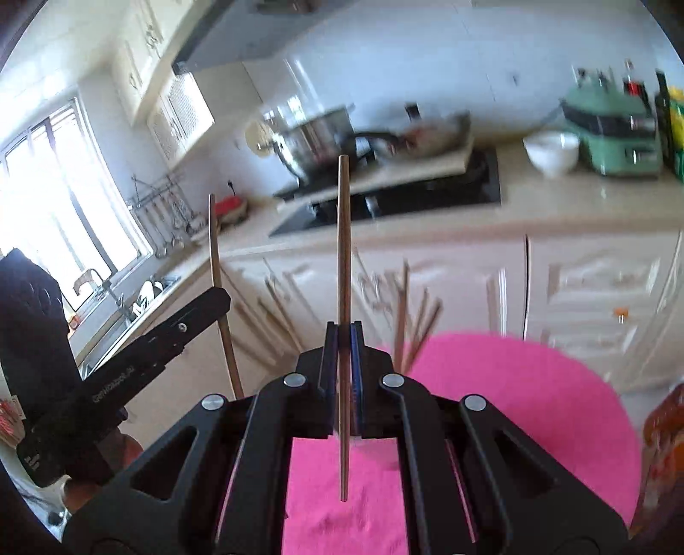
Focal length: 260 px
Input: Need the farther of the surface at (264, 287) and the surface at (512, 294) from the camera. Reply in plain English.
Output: Seen from the camera, of the surface at (264, 287) and the surface at (512, 294) the further one is the surface at (264, 287).
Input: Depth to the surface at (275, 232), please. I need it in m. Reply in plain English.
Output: The camera sees the surface at (275, 232) at a depth of 0.938 meters.
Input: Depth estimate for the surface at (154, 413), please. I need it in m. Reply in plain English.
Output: The distance from the camera to the surface at (154, 413) is 0.808 meters.
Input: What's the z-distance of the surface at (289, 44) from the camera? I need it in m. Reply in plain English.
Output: The distance between the lens and the surface at (289, 44) is 0.860 meters.
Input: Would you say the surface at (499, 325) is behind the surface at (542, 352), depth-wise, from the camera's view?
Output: yes
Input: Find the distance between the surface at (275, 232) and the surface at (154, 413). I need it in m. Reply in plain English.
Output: Going straight from the surface at (275, 232) to the surface at (154, 413) covers 1.008 meters.
